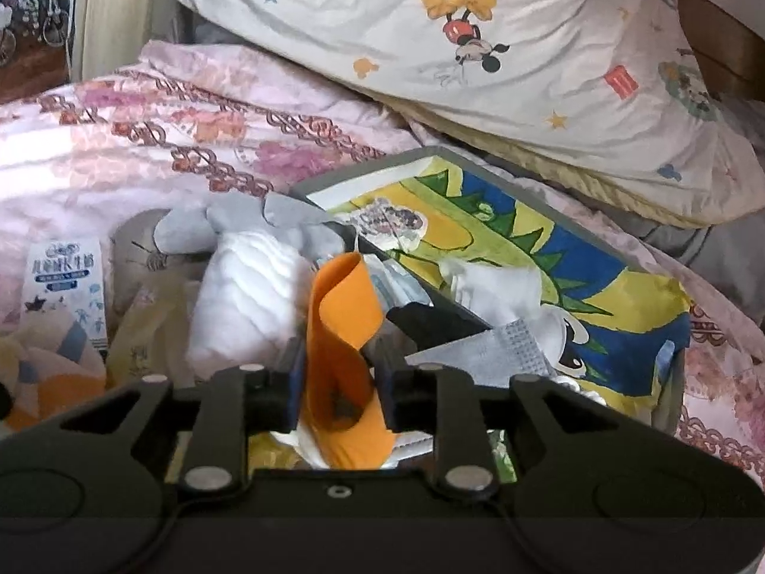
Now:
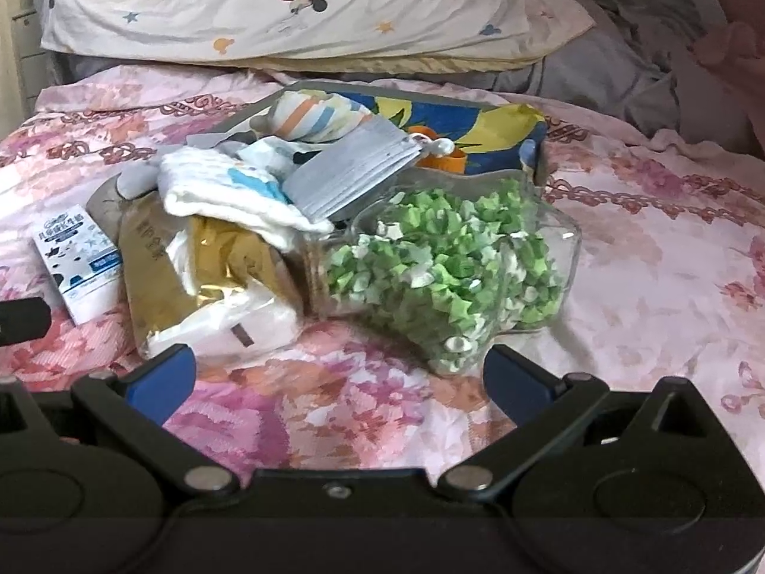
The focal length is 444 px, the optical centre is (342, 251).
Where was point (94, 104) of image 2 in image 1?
[199, 79]
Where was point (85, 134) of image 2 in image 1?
[170, 115]
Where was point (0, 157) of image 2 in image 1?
[70, 105]
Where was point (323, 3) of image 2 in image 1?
[495, 64]
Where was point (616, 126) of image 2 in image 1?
[750, 333]
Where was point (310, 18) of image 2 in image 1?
[475, 75]
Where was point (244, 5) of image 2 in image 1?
[405, 30]
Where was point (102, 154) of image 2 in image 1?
[174, 153]
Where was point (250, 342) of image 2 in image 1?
out of view
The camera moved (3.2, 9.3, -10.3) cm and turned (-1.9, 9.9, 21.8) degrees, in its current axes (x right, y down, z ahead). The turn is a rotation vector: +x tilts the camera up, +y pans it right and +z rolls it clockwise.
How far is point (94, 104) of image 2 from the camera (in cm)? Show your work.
In image 1: (199, 79)
Lens distortion: too large to triangulate
Depth: about 62.9 cm
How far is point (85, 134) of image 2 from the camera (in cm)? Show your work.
In image 1: (170, 115)
Lens distortion: too large to triangulate
Depth: about 54.5 cm
